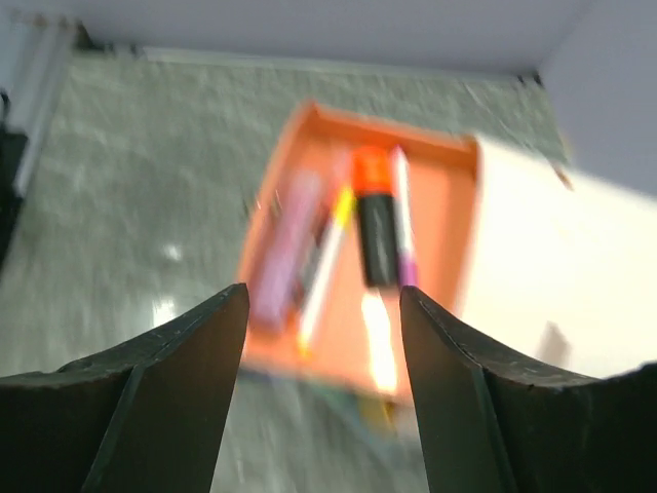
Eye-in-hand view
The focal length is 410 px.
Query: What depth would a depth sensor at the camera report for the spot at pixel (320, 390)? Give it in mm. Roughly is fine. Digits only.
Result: 414
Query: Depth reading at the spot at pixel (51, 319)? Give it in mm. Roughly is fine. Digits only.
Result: 408
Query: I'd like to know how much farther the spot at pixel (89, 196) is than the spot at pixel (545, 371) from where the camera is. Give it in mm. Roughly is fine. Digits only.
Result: 395
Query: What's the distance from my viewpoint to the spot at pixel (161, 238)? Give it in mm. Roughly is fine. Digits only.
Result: 458
